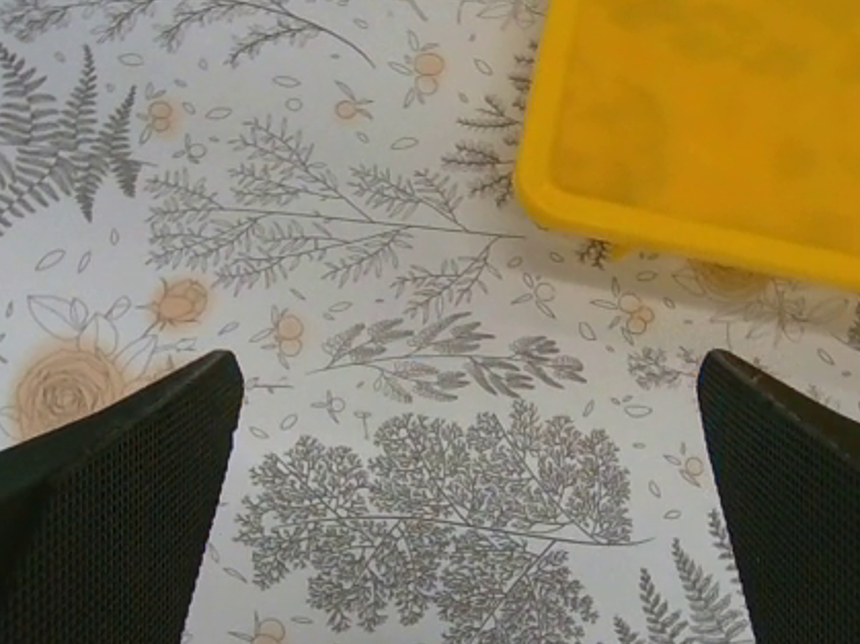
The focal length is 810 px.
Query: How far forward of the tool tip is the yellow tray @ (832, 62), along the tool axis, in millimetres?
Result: 234
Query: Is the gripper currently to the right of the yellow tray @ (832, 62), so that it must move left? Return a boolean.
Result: False
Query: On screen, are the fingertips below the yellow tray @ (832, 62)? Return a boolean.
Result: True
